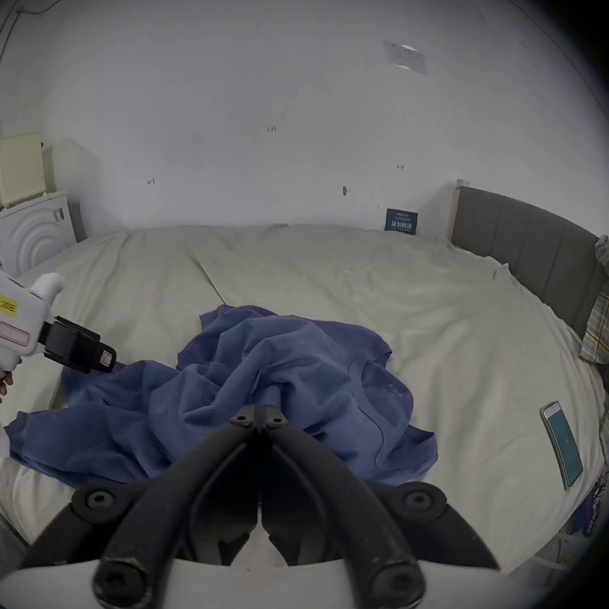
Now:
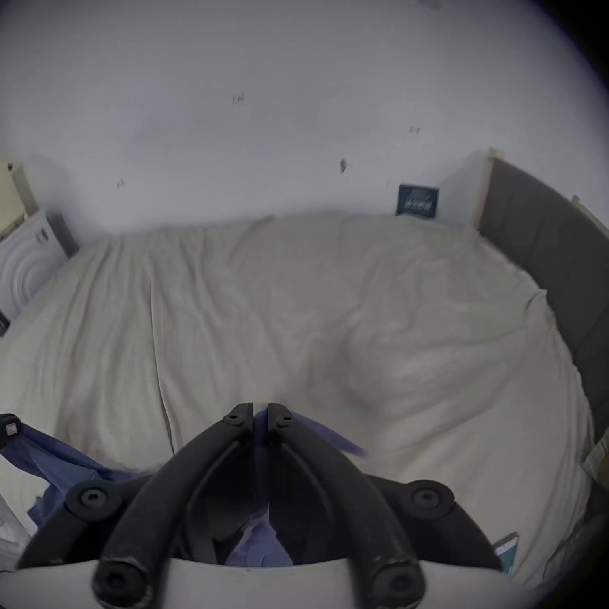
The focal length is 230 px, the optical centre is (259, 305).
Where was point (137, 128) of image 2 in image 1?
[180, 135]
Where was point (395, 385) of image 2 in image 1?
[410, 300]
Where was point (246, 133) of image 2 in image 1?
[273, 156]
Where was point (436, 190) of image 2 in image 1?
[415, 214]
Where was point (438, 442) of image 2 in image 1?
[455, 328]
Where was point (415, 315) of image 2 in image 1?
[411, 272]
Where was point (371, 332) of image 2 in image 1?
[383, 276]
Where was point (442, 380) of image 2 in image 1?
[442, 300]
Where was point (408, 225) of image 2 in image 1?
[396, 236]
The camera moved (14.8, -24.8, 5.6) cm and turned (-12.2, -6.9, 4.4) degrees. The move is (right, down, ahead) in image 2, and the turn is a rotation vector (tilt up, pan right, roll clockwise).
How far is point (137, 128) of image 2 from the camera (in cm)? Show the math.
Match in image 1: (180, 135)
Lens distortion: too large to triangulate
Depth by eye: about 68.5 cm
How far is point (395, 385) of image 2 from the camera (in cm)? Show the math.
Match in image 1: (410, 300)
Lens distortion: too large to triangulate
Depth by eye: about 30.8 cm
